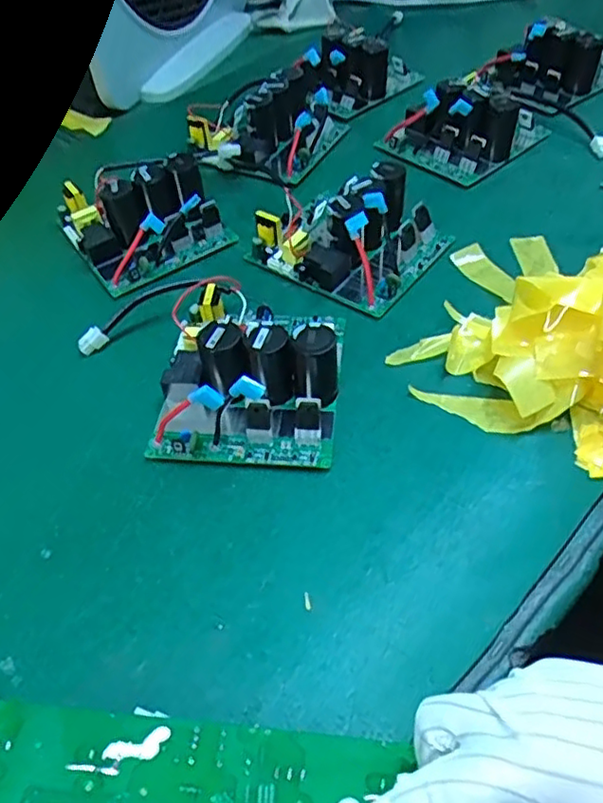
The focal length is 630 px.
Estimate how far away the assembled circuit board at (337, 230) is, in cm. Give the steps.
Edges: (253, 264), (403, 164)
True span ≈ 14.8 cm
Apparent span = √((403 - 253)² + (264 - 164)²) = 180 px
Depth = focal length · true span / apparent span = 630 · 14.8 / 180 = 51.8 cm
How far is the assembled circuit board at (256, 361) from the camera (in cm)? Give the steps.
Edges: (162, 375), (340, 375)
True span ≈ 12.0 cm
Apparent span = 340 - 162 = 178 px
Depth = focal length · true span / apparent span = 630 · 12.0 / 178 = 42.5 cm
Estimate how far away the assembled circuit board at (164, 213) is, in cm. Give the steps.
Edges: (60, 230), (199, 166)
True span ≈ 13.3 cm
Apparent span = √((199 - 60)² + (230 - 166)²) = 153 px
Depth = focal length · true span / apparent span = 630 · 13.3 / 153 = 54.8 cm
